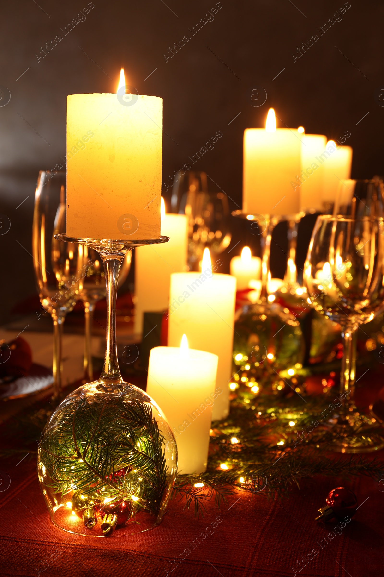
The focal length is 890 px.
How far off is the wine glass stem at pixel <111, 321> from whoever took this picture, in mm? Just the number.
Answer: 634
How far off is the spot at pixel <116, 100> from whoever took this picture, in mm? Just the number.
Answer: 588
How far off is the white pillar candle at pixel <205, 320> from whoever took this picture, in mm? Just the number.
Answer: 804
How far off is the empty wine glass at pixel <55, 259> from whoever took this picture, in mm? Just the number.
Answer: 794
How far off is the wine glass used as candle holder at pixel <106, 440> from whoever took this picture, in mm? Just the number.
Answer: 611
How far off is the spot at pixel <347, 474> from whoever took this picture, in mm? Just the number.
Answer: 696
